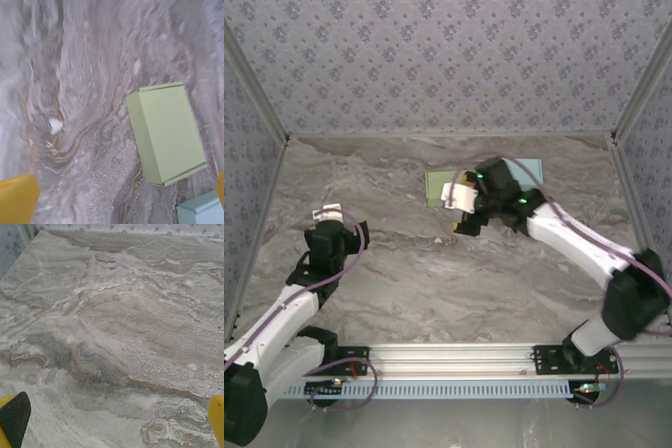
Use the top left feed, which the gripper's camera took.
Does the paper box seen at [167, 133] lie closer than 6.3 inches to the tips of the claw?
nope

